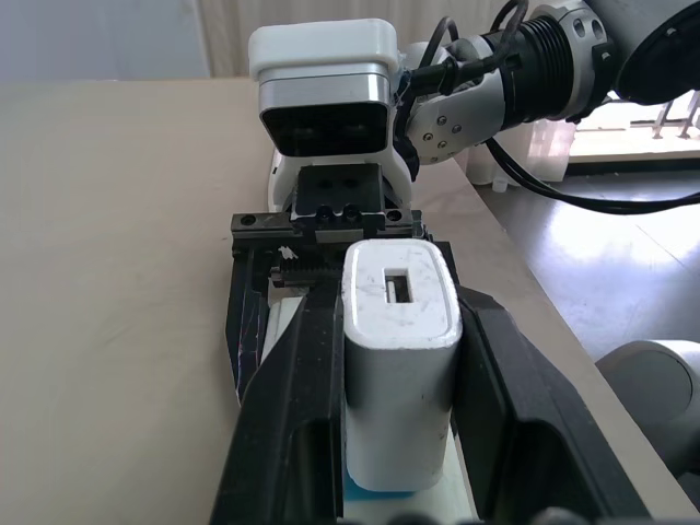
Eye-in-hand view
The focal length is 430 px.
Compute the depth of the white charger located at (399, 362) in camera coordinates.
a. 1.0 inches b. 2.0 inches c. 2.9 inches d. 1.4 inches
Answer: c.
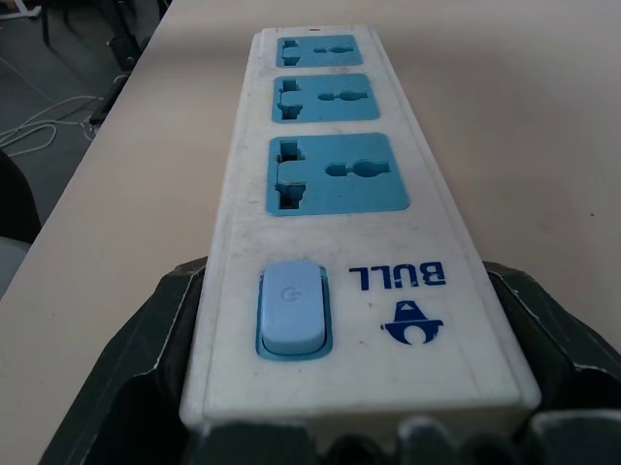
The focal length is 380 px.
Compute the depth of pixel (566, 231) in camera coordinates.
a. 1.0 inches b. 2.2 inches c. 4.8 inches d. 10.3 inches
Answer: c.
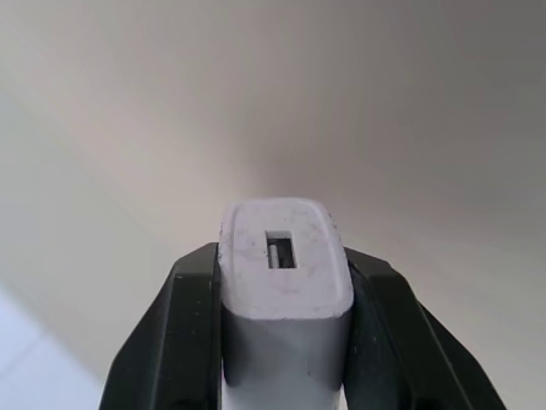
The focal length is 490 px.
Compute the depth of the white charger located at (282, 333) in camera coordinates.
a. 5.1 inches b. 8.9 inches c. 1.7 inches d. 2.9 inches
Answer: d.
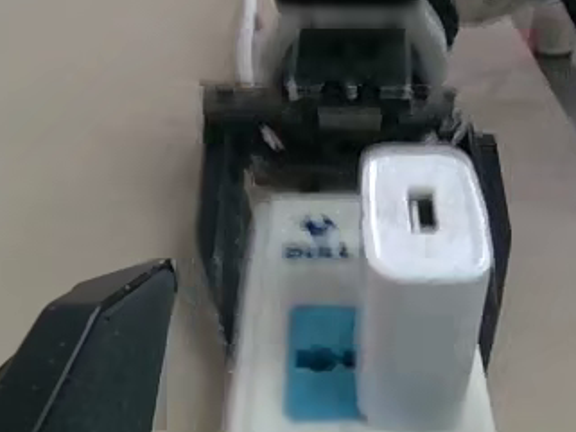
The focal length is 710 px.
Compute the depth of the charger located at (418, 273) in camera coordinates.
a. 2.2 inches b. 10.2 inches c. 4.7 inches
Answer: c.
